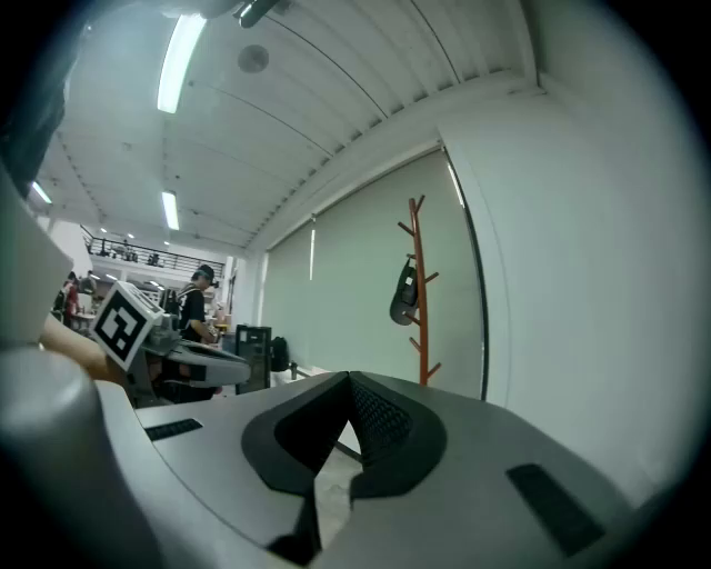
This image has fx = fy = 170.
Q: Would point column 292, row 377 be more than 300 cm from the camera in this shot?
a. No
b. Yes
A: a
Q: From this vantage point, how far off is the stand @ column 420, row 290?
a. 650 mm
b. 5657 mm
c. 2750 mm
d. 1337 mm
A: a
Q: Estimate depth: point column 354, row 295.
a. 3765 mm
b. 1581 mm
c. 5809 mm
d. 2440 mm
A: b
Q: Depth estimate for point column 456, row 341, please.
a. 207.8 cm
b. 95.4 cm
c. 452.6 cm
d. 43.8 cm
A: b
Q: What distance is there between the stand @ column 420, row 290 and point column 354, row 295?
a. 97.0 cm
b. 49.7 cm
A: a
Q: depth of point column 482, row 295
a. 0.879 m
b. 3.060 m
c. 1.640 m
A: a
